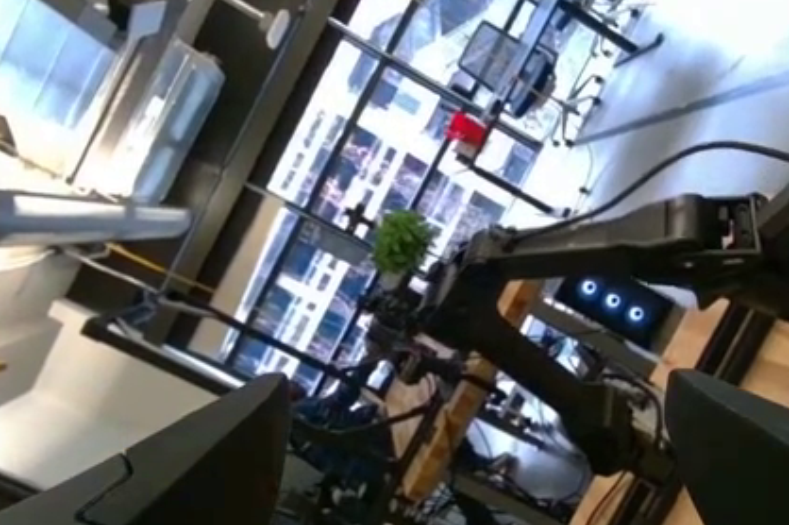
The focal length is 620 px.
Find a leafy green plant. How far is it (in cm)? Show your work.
Location: (404, 231)
Edges: (387, 272), (414, 212)
Span in pixels = √((414 − 387)² + (272 − 212)²) = 66 px
Real span ≈ 20.5 cm
Depth = focal length × real span / span in pixels = 620 × 20.5 / 66 = 192.6 cm
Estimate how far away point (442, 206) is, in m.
4.332
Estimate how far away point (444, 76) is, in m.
4.302
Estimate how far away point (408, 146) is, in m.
4.284
